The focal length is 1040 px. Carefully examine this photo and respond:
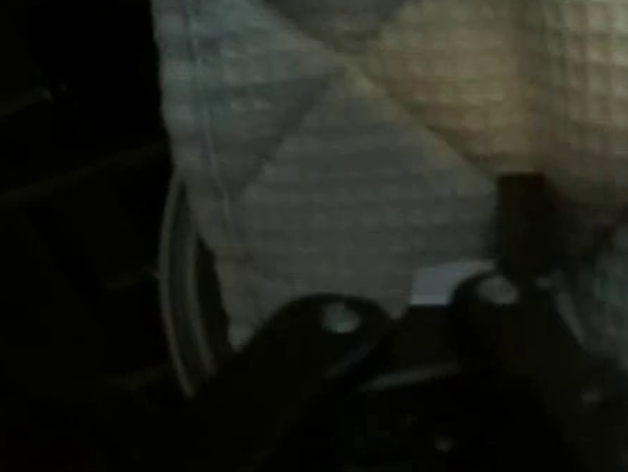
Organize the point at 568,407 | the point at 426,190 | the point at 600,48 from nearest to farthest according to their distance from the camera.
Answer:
1. the point at 568,407
2. the point at 600,48
3. the point at 426,190

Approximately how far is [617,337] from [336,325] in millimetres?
57

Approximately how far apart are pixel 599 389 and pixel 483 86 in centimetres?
6.4

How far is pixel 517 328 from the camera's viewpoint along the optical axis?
11.5 centimetres

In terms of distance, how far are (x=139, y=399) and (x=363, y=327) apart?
0.628 feet

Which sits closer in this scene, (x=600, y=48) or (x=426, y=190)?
(x=600, y=48)

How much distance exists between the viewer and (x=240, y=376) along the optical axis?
0.112 meters

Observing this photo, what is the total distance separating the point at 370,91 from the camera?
157 mm

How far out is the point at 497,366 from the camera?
0.105 meters

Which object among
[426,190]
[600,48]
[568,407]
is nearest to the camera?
[568,407]

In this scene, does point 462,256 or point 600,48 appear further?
point 462,256

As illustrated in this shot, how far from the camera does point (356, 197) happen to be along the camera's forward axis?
163 mm

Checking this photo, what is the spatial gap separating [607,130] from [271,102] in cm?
5.3

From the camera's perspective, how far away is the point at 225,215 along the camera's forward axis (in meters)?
0.174

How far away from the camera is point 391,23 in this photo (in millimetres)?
152

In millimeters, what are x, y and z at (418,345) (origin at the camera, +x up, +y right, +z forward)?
(-13, 12, 124)

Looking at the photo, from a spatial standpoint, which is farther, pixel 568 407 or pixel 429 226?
pixel 429 226

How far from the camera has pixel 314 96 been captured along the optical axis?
16.0cm

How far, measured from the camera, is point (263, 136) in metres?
0.166

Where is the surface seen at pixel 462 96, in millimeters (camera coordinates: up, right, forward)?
(21, 22, 151)

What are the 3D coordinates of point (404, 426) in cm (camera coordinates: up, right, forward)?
(-2.1, 1.0, 12.0)

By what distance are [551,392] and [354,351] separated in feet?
0.081

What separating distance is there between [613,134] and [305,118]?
0.159 ft
